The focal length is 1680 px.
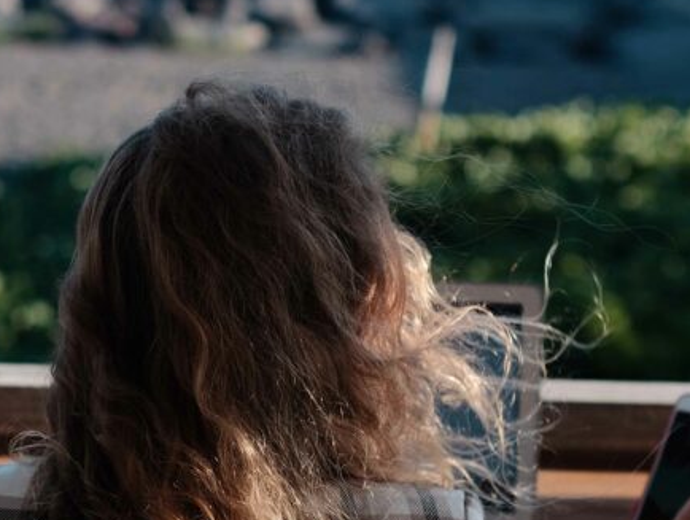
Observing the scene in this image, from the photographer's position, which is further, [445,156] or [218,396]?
[445,156]

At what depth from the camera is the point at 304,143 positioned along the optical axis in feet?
4.28

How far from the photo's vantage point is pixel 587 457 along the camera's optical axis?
7.56 ft

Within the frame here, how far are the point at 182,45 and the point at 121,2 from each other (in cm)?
107

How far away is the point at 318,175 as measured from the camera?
130 cm

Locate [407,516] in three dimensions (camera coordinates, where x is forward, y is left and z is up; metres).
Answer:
(1.32, -0.05, -0.20)

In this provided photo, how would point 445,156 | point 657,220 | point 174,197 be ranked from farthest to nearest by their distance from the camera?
point 657,220, point 445,156, point 174,197

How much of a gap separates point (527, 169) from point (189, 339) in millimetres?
5294

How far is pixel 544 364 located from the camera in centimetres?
189

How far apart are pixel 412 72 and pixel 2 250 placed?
3.90 metres

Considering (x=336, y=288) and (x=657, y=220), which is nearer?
(x=336, y=288)

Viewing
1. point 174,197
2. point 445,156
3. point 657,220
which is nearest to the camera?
point 174,197

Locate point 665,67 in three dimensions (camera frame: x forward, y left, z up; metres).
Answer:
(9.96, -1.90, 1.14)

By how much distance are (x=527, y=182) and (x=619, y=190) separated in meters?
0.43

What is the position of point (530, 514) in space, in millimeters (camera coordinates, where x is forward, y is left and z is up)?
(1914, -209, -287)

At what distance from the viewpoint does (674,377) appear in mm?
4926

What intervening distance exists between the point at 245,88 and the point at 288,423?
0.87 feet

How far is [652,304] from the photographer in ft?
17.6

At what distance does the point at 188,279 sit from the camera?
1.26 meters

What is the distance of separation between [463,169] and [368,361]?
5206mm

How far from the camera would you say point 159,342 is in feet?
4.18

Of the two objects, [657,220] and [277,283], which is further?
[657,220]

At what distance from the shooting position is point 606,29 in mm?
10794
